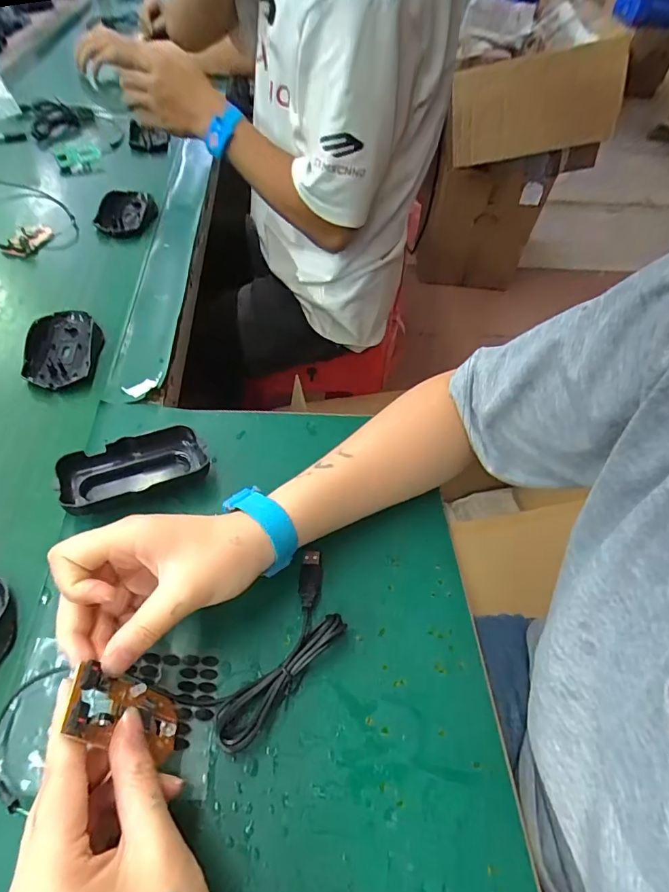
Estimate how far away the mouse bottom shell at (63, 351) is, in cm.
45.8
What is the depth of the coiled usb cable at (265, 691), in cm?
29.6
